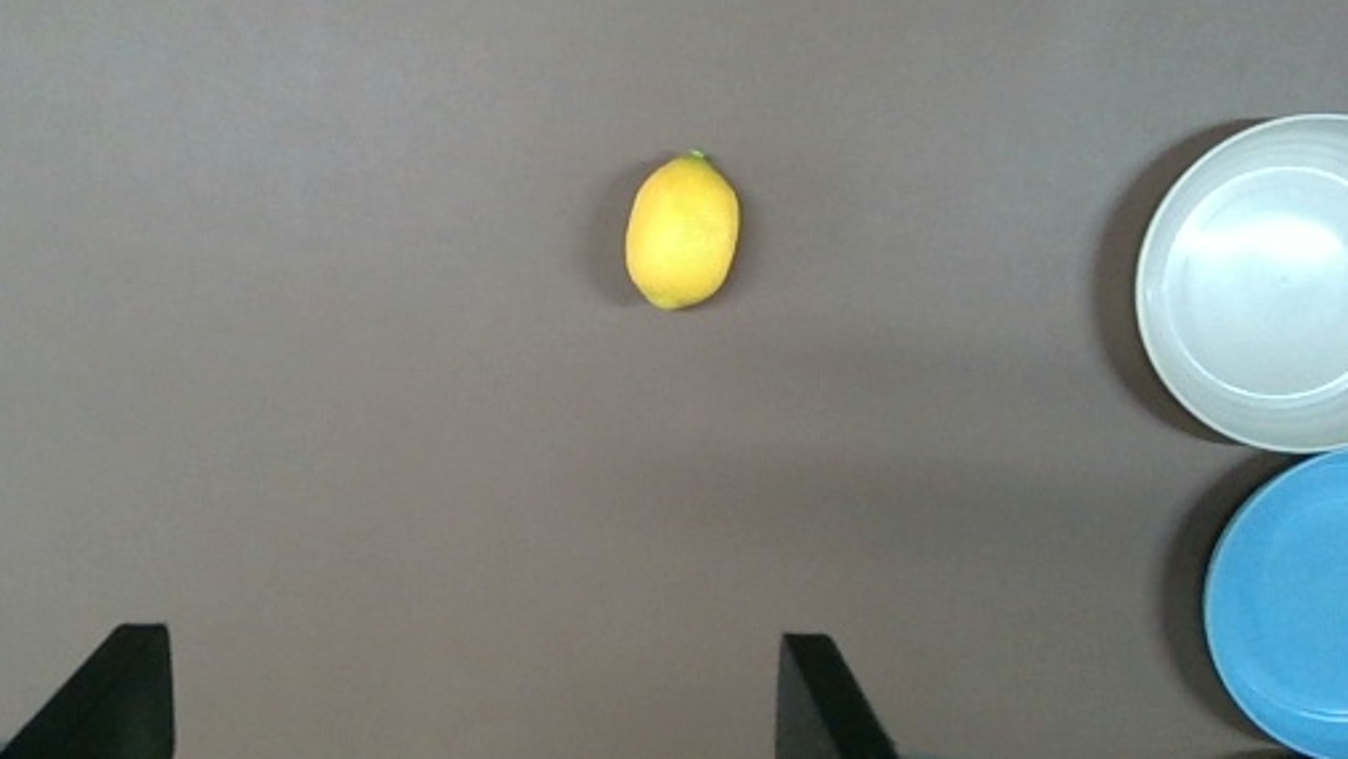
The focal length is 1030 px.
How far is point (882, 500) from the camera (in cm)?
63.1
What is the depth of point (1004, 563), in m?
0.630
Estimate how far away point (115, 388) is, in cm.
64.7
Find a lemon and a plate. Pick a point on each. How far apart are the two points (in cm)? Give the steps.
Lemon: pixel (683, 224), depth: about 57.0 cm
Plate: pixel (1261, 250), depth: about 60.0 cm
Difference across the image: about 34.6 cm
Depth difference = 60.0 - 57.0 = 3.0 cm
Straight-line distance = sqrt(difference across the image^2 + depth difference^2) = sqrt(34.6^2 + 3.0^2) = 34.7 cm
